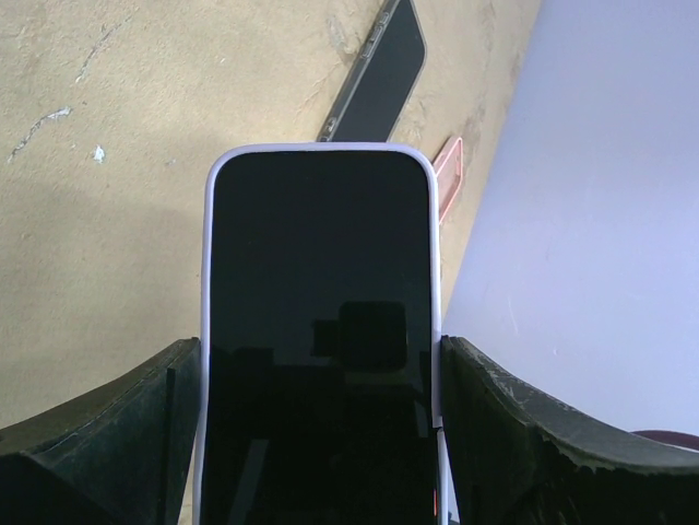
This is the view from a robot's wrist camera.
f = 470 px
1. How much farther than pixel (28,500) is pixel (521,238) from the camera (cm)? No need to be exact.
68 centimetres.
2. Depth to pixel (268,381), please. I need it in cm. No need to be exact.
14 centimetres.
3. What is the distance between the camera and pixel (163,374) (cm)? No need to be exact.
11 centimetres.
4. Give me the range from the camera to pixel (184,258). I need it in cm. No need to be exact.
25 centimetres.
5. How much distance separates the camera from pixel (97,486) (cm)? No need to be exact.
8 centimetres.
